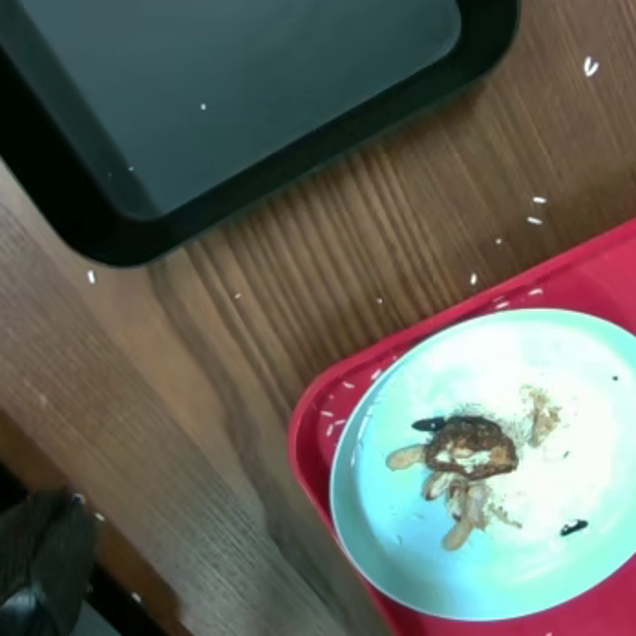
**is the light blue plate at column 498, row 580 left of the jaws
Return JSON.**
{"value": false}

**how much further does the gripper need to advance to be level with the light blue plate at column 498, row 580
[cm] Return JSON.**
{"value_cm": 16.3}

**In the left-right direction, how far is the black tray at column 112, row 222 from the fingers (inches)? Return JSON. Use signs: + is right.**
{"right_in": -4.3}

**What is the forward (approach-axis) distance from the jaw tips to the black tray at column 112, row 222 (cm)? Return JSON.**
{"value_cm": 16.6}

